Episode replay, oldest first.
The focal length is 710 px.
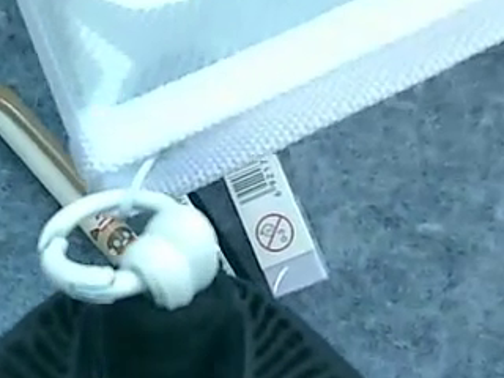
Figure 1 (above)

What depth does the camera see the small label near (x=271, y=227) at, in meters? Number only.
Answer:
0.190
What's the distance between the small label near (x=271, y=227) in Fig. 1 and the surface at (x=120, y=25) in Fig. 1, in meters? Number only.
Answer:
0.075
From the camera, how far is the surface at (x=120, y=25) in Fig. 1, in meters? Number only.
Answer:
0.207
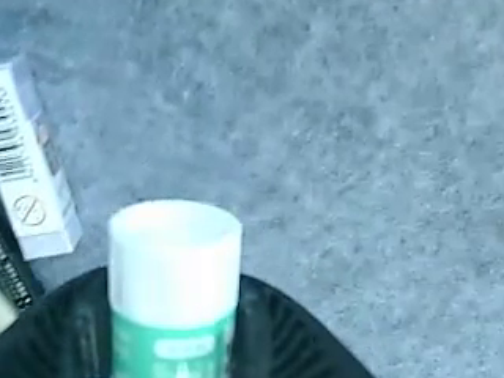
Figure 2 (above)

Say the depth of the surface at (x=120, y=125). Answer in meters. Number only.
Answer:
0.214
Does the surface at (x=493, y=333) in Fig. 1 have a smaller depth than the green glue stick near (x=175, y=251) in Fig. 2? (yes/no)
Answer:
No.
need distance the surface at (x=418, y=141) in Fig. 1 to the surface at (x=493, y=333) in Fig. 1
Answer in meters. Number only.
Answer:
0.056
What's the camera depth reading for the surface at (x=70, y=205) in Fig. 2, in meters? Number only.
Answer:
0.219
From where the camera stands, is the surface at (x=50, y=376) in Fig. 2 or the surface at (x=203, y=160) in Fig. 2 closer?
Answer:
surface at (x=50, y=376) in Fig. 2
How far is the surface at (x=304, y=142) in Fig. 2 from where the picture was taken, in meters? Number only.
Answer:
0.220
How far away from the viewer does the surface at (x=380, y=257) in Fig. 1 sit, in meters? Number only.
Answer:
0.203
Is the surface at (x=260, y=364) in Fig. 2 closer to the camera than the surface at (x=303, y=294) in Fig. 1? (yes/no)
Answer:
Yes.
